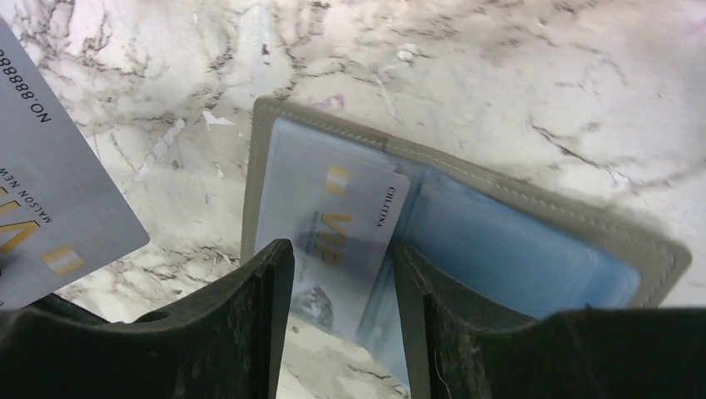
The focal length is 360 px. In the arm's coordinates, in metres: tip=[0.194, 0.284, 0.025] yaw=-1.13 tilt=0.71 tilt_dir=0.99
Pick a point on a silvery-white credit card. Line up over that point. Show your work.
Silvery-white credit card: at (333, 220)
Where the gripper would land: (351, 240)
Offset right in the image: about -0.008 m
Offset up in the image: about 0.007 m
Image right, in the arm's axes = (cos(yaw), sin(yaw)) = (cos(-1.13), sin(-1.13)) = (0.427, -0.904)
Image up, in the arm's axes = (-sin(yaw), cos(yaw)) = (0.904, 0.427)
Move = offset right * image right + offset up * image up = -0.008 * (0.427, -0.904) + 0.007 * (0.904, 0.427) = (0.003, 0.010) m
Goal = tip + move = (0.194, 0.284) + (0.003, 0.010) = (0.197, 0.294) m
Distance to move = sqrt(0.003^2 + 0.010^2) = 0.010 m
Lined up before moving (within 0.02 m)? 0.010 < 0.02, so yes
